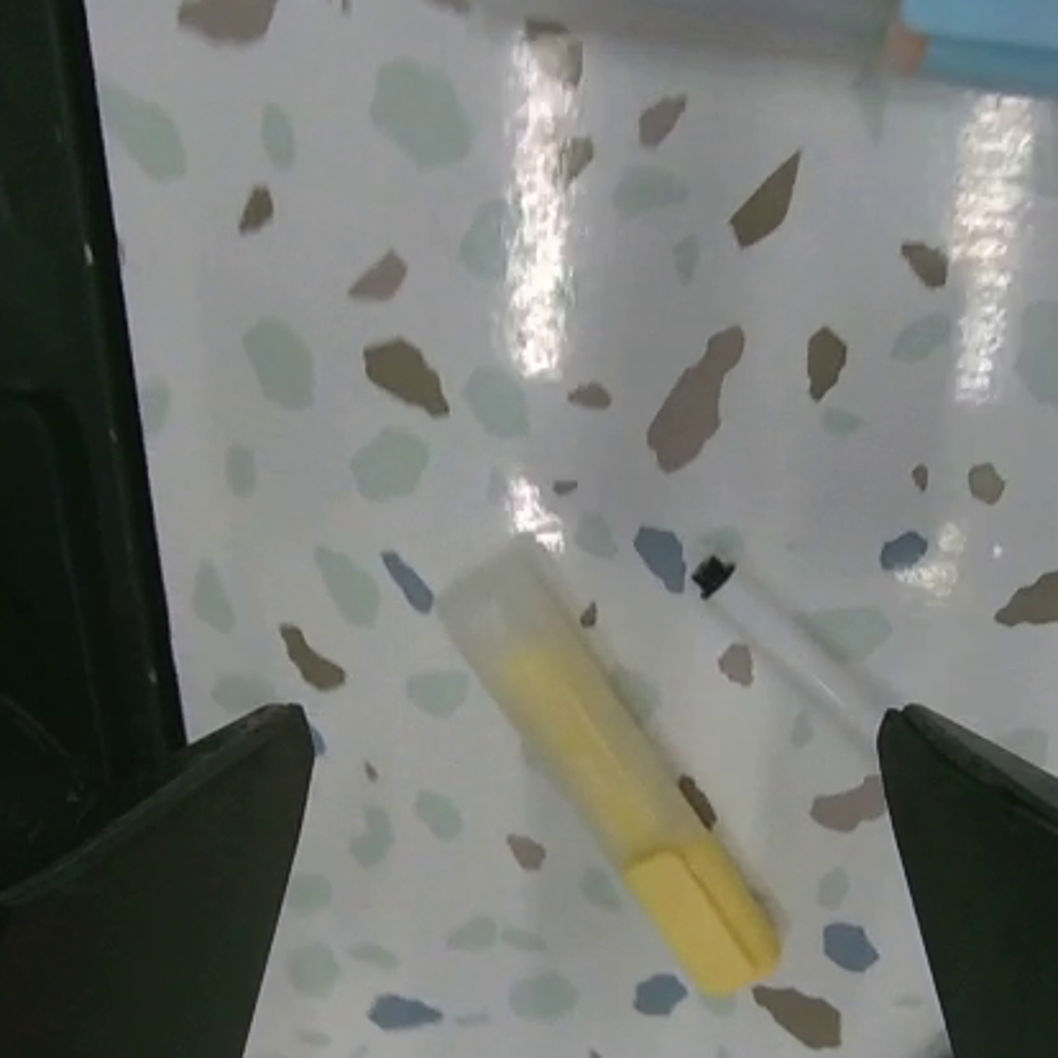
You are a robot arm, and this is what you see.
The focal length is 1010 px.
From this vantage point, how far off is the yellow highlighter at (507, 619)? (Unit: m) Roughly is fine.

The yellow highlighter at (507, 619) sits about 0.23 m away.

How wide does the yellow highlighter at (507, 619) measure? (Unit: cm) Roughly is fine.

Something like 2 cm.

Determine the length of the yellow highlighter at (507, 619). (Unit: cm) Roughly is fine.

Around 12 cm, longest side.

